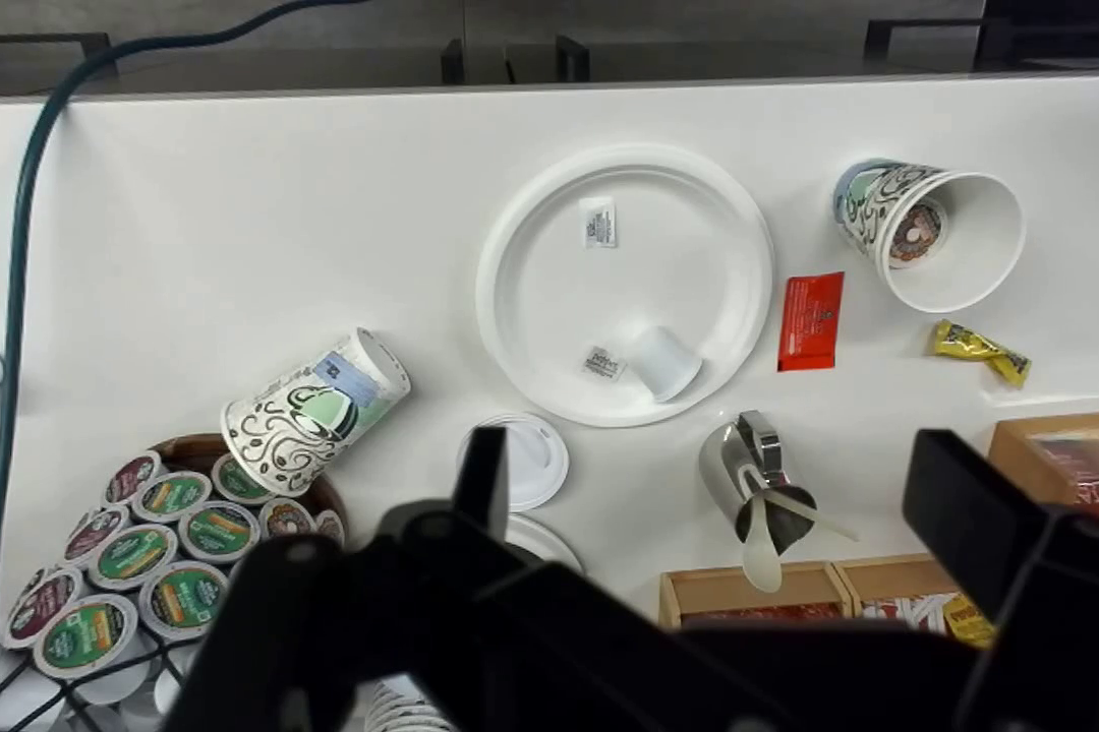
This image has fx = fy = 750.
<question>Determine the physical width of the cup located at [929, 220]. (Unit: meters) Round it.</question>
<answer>About 0.13 m.</answer>
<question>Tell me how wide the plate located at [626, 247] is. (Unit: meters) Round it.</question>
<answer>About 0.22 m.</answer>
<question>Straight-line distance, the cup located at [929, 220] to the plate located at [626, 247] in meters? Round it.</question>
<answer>About 0.22 m.</answer>
